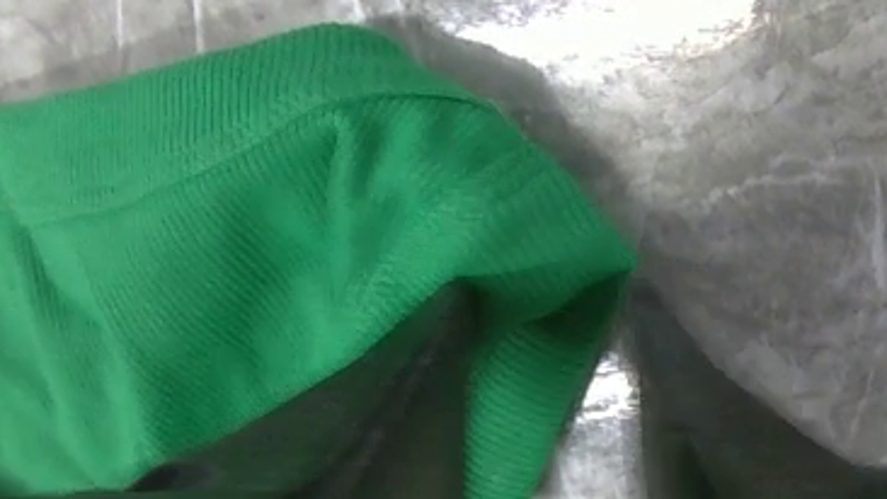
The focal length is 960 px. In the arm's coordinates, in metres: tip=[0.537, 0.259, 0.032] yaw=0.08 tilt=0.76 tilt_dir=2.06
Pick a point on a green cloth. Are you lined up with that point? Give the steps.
Green cloth: pixel (52, 291)
Where the gripper would land if lowered straight down: (544, 306)
Offset right in the image ≈ -0.114 m
Offset up in the image ≈ -0.012 m
Image right, in the arm's axes = (cos(yaw), sin(yaw)) = (cos(0.08), sin(0.08)) = (0.997, 0.080)
Image up, in the arm's axes = (-sin(yaw), cos(yaw)) = (-0.080, 0.997)
Move = offset right × image right + offset up × image up = -0.114 × (0.997, 0.080) + (-0.012) × (-0.080, 0.997) = (-0.113, -0.021) m
Goal = tip + move = (0.537, 0.259) + (-0.113, -0.021) = (0.424, 0.238) m
Length of the move = √((-0.113)² + (-0.021)²) = 0.115 m
Lined up (within 0.02 m)? 0.115 ≥ 0.02, so no
